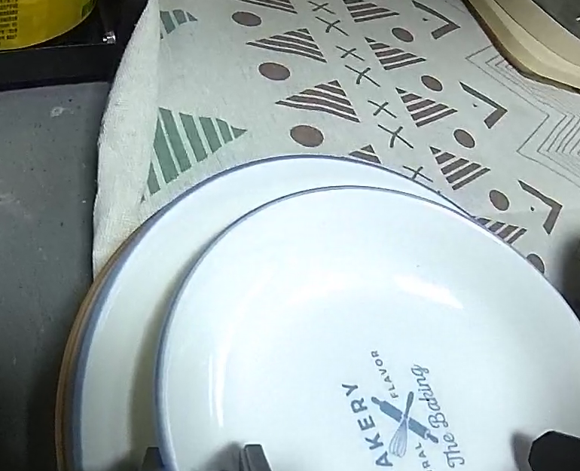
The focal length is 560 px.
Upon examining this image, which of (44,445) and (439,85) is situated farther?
(439,85)

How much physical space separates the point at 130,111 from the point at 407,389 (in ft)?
0.497

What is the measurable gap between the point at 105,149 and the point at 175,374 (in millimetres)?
103

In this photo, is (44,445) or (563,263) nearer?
(44,445)

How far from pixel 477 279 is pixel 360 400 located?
7.3 cm

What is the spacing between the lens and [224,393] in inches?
6.33

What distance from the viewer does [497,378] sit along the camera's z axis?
0.684ft

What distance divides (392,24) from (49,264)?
0.303 m

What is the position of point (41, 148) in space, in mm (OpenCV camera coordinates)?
(-106, -41, 227)

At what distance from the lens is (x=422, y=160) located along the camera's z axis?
320 millimetres

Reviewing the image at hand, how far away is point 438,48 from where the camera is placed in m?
0.398

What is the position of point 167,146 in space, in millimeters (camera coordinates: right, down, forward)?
(-54, -41, 248)

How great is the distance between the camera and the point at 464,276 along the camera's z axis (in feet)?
0.722

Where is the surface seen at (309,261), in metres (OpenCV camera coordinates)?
(0.007, 0.009, 0.198)

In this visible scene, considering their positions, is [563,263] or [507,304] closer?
[507,304]

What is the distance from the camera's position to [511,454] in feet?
0.631

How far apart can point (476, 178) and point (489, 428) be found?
0.179m

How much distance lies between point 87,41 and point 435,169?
200 millimetres

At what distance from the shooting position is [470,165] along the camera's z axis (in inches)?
13.37

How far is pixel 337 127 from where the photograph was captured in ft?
0.986

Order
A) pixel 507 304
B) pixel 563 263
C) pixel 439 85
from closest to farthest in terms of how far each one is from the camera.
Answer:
pixel 507 304
pixel 563 263
pixel 439 85

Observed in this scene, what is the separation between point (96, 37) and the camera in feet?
0.781

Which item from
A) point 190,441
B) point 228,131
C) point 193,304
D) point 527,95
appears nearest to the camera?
point 190,441
